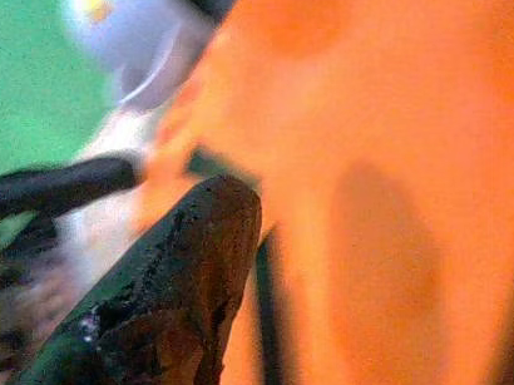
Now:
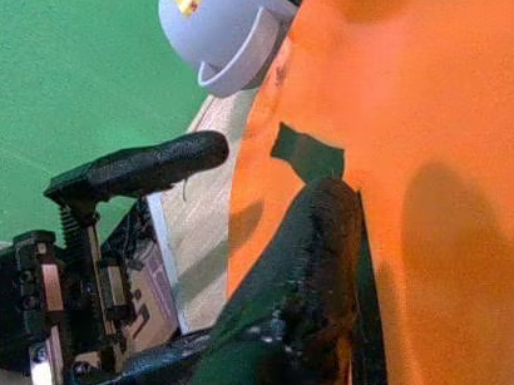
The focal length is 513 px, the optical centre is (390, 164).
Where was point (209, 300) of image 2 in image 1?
hidden
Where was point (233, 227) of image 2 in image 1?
hidden
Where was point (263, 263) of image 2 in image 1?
on the gripper
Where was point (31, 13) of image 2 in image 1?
out of view
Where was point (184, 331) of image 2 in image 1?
hidden
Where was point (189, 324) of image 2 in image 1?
hidden
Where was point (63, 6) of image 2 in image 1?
out of view
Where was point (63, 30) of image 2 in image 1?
out of view
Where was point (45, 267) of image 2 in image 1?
out of view
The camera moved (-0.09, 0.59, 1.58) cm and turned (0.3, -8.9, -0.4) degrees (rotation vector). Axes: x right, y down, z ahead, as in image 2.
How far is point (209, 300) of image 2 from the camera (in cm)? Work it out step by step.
In image 1: hidden, so can't triangulate
Depth ≈ 25.7 cm
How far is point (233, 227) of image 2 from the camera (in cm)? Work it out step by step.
In image 1: hidden, so can't triangulate
Depth ≈ 24.0 cm
